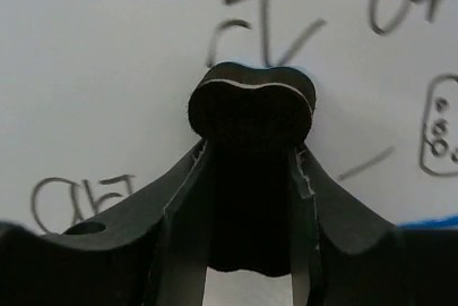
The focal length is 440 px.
Exceeds 0.78 inches in width: the small black eraser?
yep
i need the depth for the small black eraser
Round it.
about 5 inches
